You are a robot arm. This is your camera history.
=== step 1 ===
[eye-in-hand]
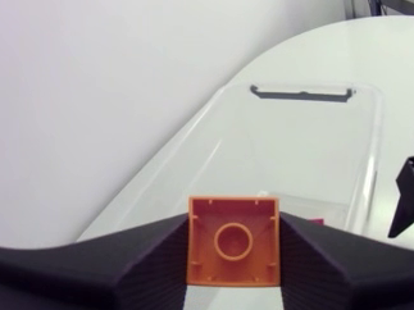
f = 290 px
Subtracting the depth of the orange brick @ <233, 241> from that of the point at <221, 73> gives 24.7 inches.
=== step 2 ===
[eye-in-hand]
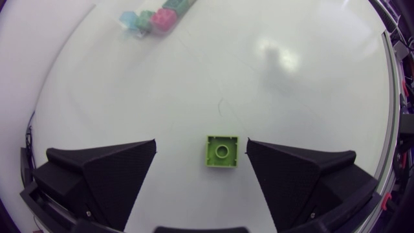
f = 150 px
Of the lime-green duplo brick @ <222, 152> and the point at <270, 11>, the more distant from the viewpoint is the point at <270, 11>.
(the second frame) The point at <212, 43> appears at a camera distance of 7.5 inches.
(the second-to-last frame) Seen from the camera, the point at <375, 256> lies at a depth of 1.9 inches.
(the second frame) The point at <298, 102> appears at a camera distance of 6.0 inches.
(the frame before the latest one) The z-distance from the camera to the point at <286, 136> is 14.0 inches.
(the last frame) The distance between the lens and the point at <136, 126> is 7.2 inches.
